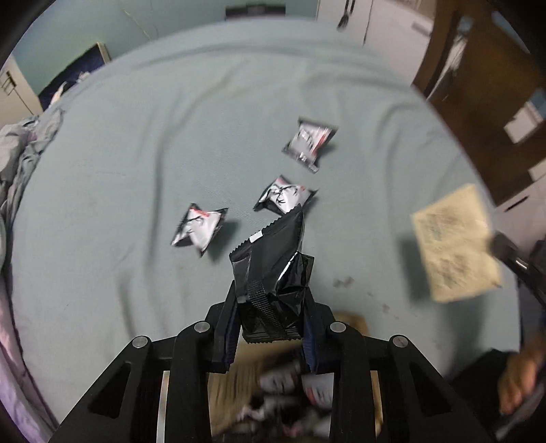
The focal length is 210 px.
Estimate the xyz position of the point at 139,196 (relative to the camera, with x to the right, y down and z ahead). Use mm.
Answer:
(-180, -49, 247)

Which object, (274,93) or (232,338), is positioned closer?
(232,338)

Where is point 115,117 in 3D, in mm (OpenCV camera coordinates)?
(-325, -241, 300)

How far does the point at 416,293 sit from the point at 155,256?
1.113ft

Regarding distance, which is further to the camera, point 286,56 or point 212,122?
point 286,56

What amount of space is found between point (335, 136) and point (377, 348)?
0.30 m

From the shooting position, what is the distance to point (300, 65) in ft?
1.16

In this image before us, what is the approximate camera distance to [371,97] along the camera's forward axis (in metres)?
0.33

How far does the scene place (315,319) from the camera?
8.4 cm

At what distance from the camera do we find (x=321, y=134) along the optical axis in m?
0.26

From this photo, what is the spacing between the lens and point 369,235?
247mm

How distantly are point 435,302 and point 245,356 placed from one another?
0.872 feet

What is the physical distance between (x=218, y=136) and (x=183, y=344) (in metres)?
0.29

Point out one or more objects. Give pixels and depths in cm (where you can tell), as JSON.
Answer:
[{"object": "black snack packet", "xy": [273, 269], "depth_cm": 9.7}, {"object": "cardboard box", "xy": [293, 401], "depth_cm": 14.5}, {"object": "brown wooden chair", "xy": [484, 102]}]

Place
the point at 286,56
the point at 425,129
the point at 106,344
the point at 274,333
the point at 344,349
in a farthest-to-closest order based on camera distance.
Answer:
the point at 286,56, the point at 425,129, the point at 106,344, the point at 274,333, the point at 344,349

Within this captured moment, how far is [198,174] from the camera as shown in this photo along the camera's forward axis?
0.855ft

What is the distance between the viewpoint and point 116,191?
24.8cm

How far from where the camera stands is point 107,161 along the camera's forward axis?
26.5cm
